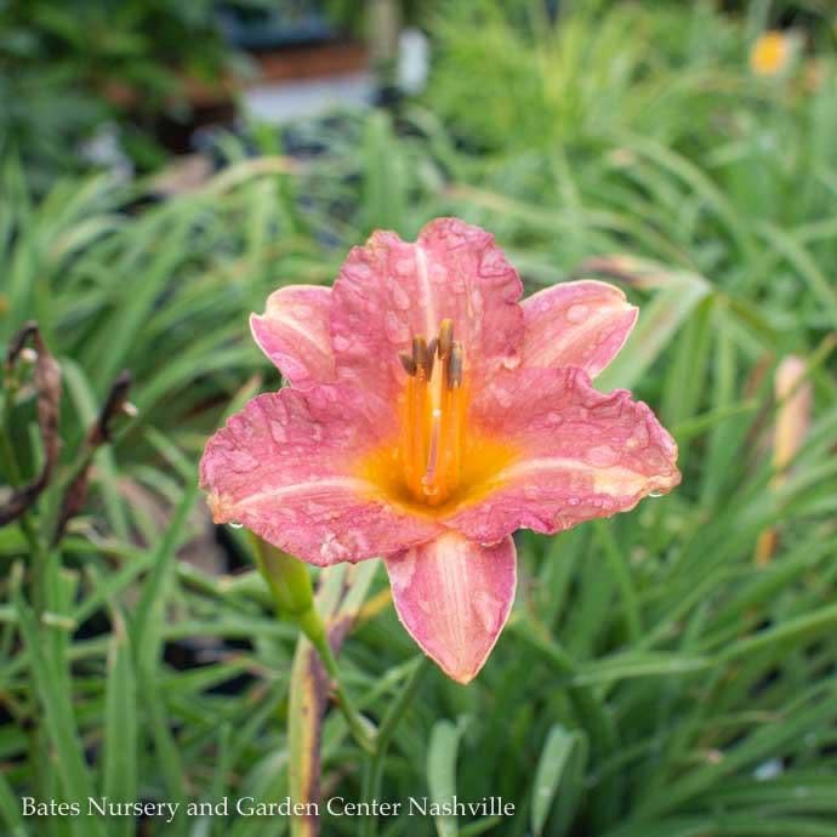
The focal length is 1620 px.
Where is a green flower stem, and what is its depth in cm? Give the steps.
Location: (311, 625)
Endpoints: (250, 533), (374, 751)
Span in pixels = √((374 - 250)² + (751 - 533)²) = 251 px
Actual span ≈ 5.5 cm
Depth = focal length · actual span / span in pixels = 1620 · 5.5 / 251 = 35.5 cm
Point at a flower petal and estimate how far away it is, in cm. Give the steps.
Location: (305, 479)
Endpoints: (222, 428), (411, 545)
Span in pixels = √((411 - 222)² + (545 - 428)²) = 222 px
Actual span ≈ 4.5 cm
Depth = focal length · actual span / span in pixels = 1620 · 4.5 / 222 = 32.8 cm
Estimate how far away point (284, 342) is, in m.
0.35
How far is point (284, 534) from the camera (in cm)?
32.1
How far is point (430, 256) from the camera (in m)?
0.35
